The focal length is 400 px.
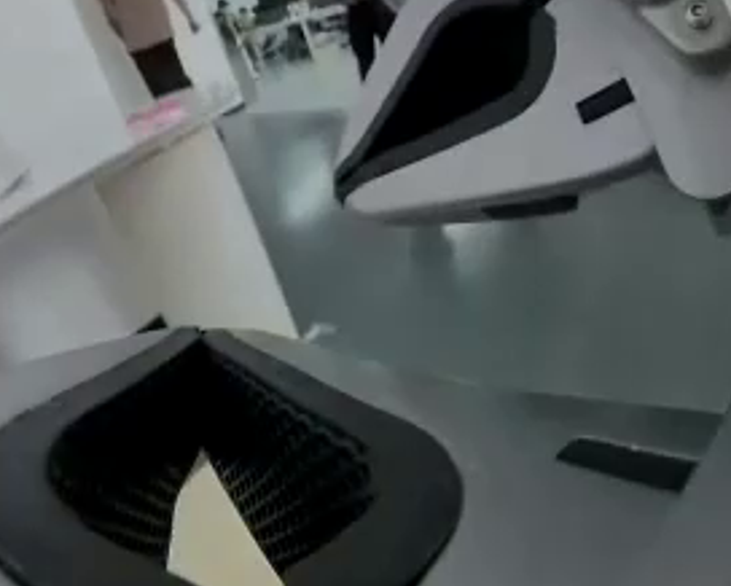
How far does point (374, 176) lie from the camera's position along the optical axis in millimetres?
142

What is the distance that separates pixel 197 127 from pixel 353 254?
896 millimetres

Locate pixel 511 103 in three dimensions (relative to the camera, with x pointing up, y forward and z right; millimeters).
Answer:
(46, 106, 42)

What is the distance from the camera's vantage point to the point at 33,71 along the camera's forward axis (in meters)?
0.637

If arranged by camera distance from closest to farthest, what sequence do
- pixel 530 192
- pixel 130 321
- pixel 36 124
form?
1. pixel 530 192
2. pixel 36 124
3. pixel 130 321

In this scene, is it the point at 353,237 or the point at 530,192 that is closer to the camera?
the point at 530,192

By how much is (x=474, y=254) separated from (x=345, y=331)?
1.565ft

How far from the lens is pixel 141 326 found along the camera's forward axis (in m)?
1.181

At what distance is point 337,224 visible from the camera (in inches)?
63.83

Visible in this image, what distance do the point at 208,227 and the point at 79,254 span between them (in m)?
0.506

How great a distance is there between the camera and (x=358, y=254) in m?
1.455

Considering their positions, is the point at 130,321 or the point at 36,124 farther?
the point at 130,321

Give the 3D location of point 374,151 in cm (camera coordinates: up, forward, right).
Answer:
(5.0, 14.7, 0.5)

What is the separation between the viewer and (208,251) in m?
0.761

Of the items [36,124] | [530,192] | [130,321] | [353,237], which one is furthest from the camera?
[353,237]

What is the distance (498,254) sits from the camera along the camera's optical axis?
52.84 inches

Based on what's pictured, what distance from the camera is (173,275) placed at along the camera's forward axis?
0.773 m

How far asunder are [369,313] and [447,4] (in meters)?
1.107

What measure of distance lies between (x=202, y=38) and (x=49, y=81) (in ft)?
11.702

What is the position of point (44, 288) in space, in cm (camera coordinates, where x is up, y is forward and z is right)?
(-5.2, 87.5, -80.9)

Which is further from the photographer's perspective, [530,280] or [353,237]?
[353,237]

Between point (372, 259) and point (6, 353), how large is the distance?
3.712 ft

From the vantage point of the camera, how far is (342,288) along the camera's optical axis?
1315mm
